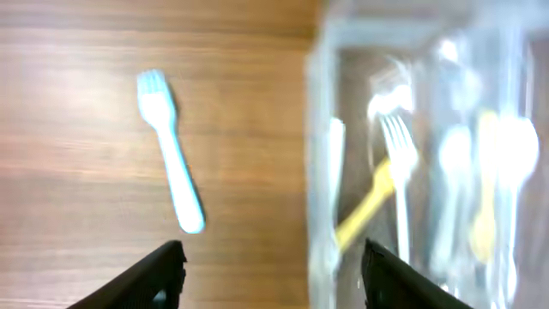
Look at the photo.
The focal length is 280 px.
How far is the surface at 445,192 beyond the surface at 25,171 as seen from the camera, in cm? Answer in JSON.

{"value_cm": 4.8}

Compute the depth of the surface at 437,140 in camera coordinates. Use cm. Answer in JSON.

{"value_cm": 29.8}

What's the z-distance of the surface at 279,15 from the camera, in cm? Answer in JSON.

{"value_cm": 27.0}

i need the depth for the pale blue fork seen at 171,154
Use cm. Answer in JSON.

{"value_cm": 26.6}

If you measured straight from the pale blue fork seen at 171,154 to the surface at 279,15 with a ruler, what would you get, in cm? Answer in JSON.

{"value_cm": 17.1}

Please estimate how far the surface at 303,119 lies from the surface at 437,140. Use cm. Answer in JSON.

{"value_cm": 14.8}

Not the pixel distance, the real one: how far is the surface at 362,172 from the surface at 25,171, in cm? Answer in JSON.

{"value_cm": 32.6}

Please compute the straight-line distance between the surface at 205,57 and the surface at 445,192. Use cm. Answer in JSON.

{"value_cm": 29.0}

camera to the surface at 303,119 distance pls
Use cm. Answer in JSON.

{"value_cm": 28.1}

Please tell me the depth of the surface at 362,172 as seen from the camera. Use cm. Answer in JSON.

{"value_cm": 29.3}

